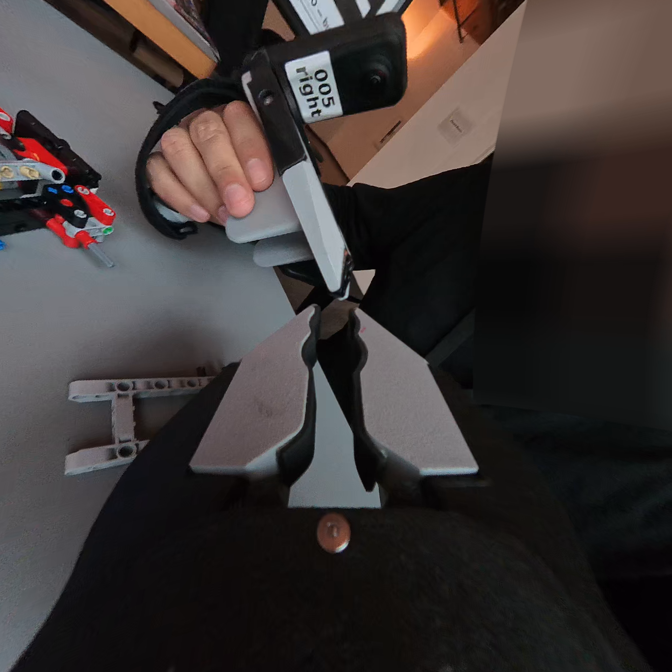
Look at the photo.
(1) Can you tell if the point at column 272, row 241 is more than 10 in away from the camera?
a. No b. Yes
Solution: a
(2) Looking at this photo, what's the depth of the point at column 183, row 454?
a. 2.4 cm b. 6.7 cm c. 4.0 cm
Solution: b
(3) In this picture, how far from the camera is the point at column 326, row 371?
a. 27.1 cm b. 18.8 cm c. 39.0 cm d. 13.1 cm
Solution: c
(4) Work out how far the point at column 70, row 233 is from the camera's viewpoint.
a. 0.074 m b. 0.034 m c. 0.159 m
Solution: c
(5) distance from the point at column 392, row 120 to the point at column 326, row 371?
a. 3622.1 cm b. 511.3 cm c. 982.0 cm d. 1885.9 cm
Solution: b
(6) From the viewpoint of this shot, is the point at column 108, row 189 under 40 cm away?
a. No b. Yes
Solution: b
